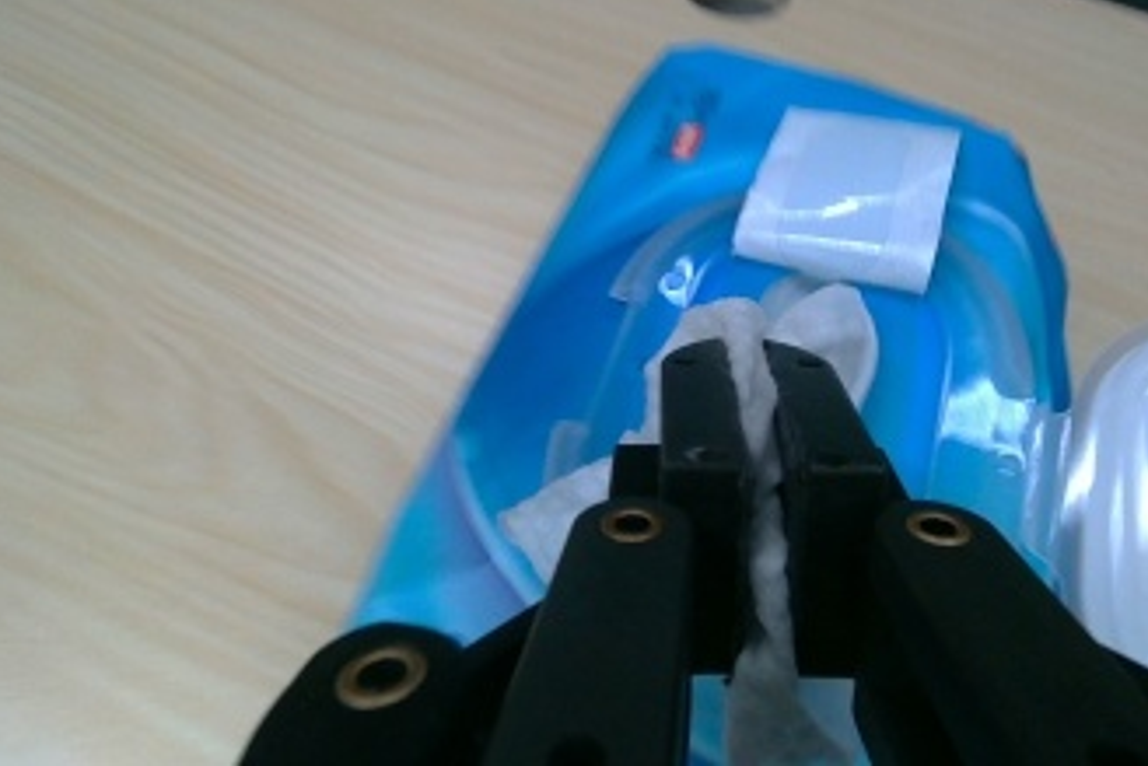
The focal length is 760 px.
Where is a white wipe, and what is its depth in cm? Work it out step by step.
Location: (848, 197)
Edge pixels: (756, 178), (942, 215)
Size in the image = sqrt((942 - 756)^2 + (215 - 178)^2) = 190 px
True size ≈ 3.8 cm
Depth = focal length * true size / size in the image = 760 * 3.8 / 190 = 15.2 cm
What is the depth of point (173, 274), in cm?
22.6
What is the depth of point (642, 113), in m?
0.179
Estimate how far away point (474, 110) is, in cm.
27.5
